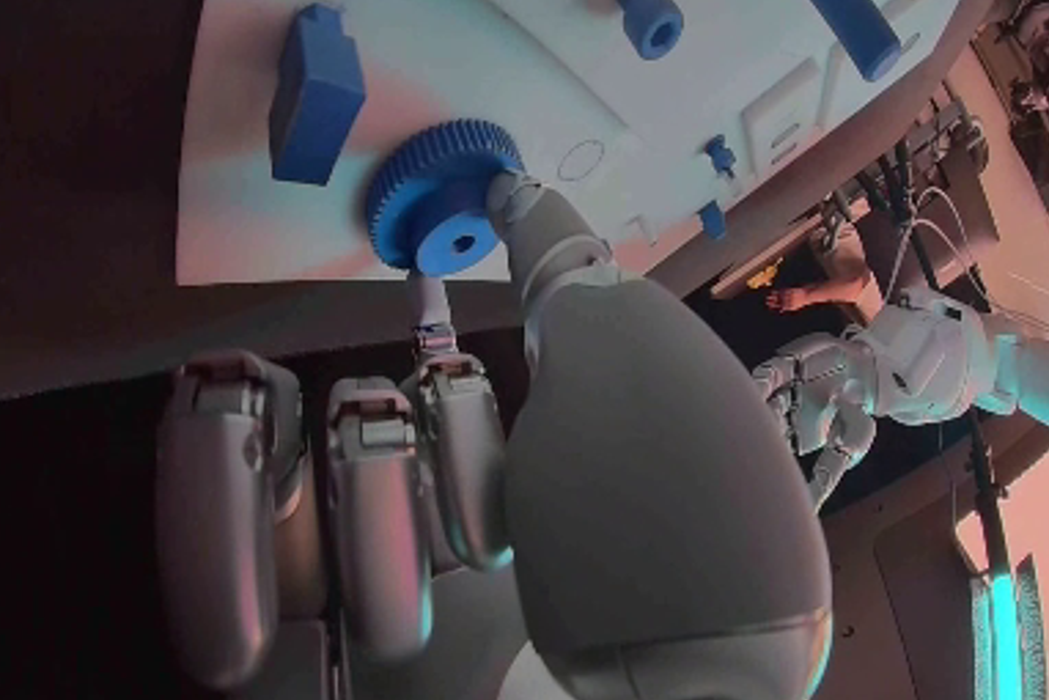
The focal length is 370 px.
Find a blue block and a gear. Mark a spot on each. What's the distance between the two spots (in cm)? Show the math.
Blue block: pixel (317, 89), depth ≈ 5.0 cm
Gear: pixel (443, 196), depth ≈ 11.3 cm
Offset in the image plane ≈ 0.9 cm
Depth offset = 11.3 − 5.0 = 6.3 cm
Total distance = √(offset in the image plane² + depth offset²) = √(0.9² + 6.3²) = 6.4 cm
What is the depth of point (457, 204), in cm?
11.3
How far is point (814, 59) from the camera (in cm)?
14.2
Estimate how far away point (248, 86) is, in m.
0.06
